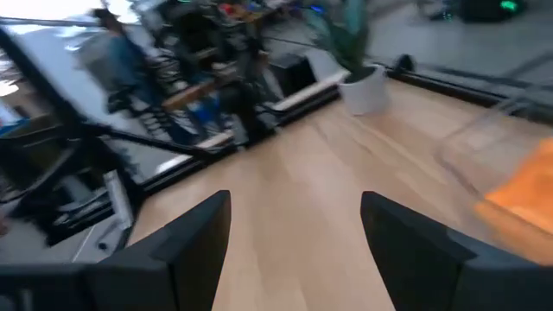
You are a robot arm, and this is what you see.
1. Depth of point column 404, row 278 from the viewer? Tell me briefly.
Point column 404, row 278 sits about 0.078 metres away.
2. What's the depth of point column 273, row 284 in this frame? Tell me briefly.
Looks like 0.358 metres.
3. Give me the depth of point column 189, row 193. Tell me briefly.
Roughly 0.672 metres from the viewpoint.
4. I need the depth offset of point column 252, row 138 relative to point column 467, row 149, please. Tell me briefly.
It's 0.339 metres farther away.
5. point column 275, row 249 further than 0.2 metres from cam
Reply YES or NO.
YES.
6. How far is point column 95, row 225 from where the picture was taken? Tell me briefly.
It's about 0.774 metres away.
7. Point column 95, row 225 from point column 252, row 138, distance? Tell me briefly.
Estimated: 0.505 metres.
